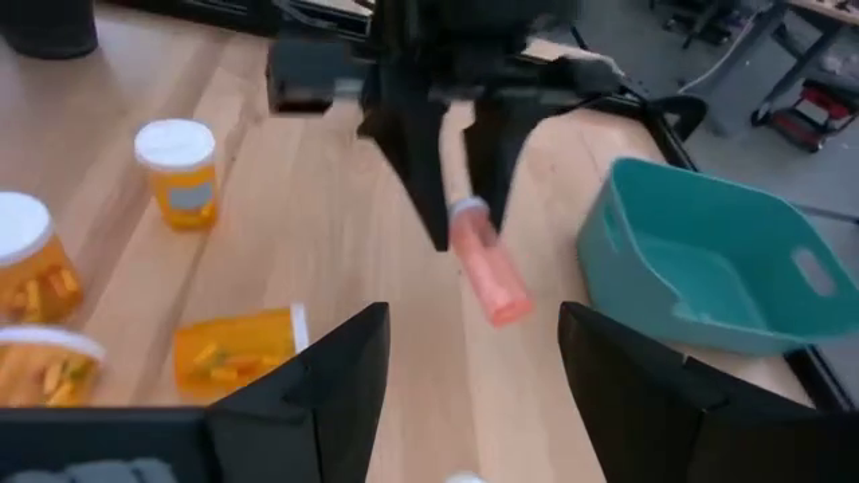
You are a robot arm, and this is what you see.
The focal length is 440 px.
### I need to center on the small pink bottle. Shift left or right?
right

### Work out whether, in its camera frame, the gripper shifts up or down to point straight at the cap at (x=175, y=141).
up

### How far does the camera sit from the small pink bottle? In centimeters, please.
20.7

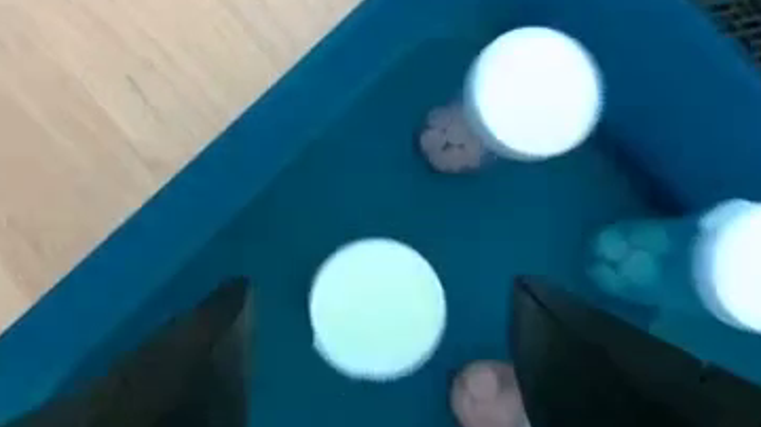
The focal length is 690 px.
### Work out whether, in its camera frame, the gripper shifts up or down to point straight at the round white cap at (x=379, y=305).
down

### How far does the camera sit from the round white cap at (x=379, y=305)? In centimeters, please.
13.0

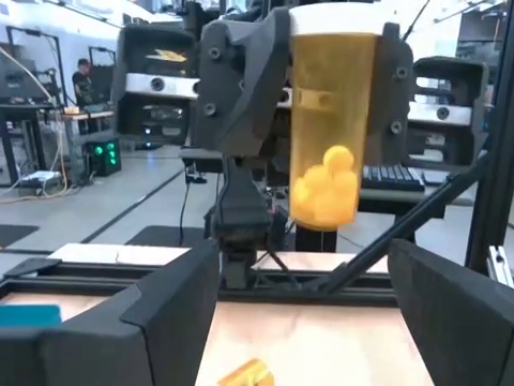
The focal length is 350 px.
### Work out whether, in its camera frame, the gripper shifts up or down to point straight at the pale orange medicine bottle.
up

### How far does the camera sit from the pale orange medicine bottle? In centimeters, please.
8.7

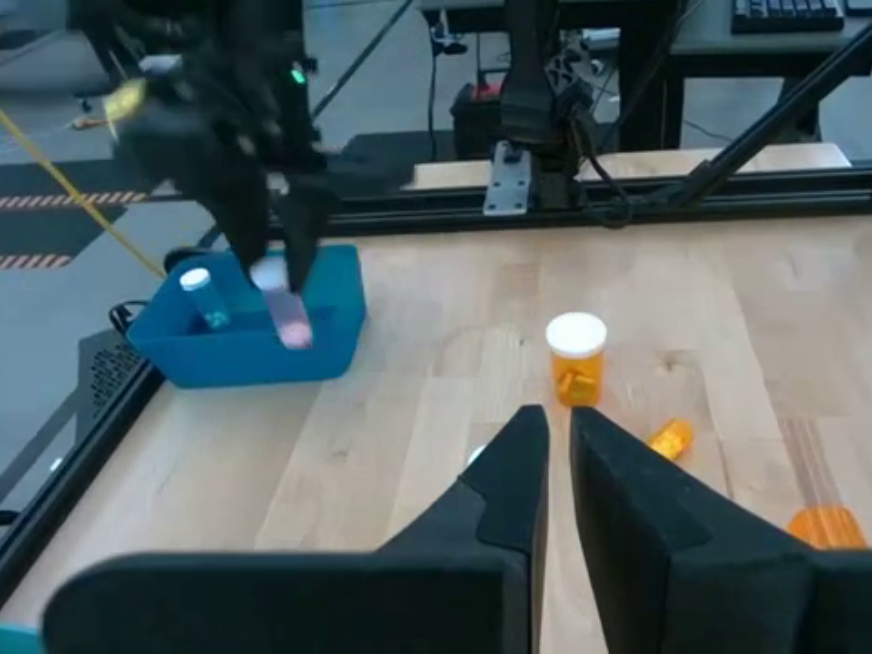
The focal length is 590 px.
### How far does the camera sit from the slim pinkish translucent bottle? In centimeters, please.
38.6

